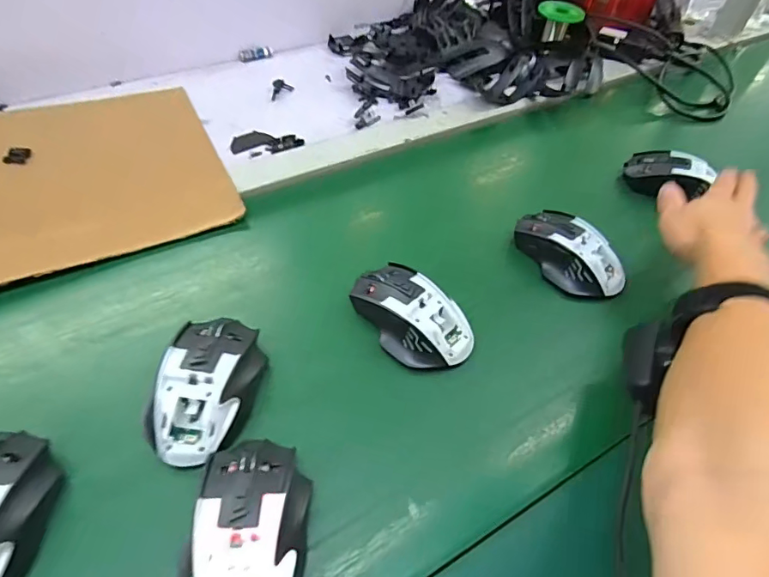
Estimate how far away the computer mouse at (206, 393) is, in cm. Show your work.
Endpoints: (229, 318), (175, 468)
Actual size ≈ 12.0 cm
Size in the image = √((229 − 175)² + (468 − 318)²) = 159 px
Focal length ≈ 490 px
Depth = focal length × actual size ÷ size in the image = 490 × 12.0 ÷ 159 = 37.0 cm
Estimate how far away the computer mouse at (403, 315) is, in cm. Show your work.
Endpoints: (362, 273), (461, 364)
Actual size ≈ 11.4 cm
Size in the image = √((461 − 362)² + (364 − 273)²) = 134 px
Depth = focal length × actual size ÷ size in the image = 490 × 11.4 ÷ 134 = 41.7 cm
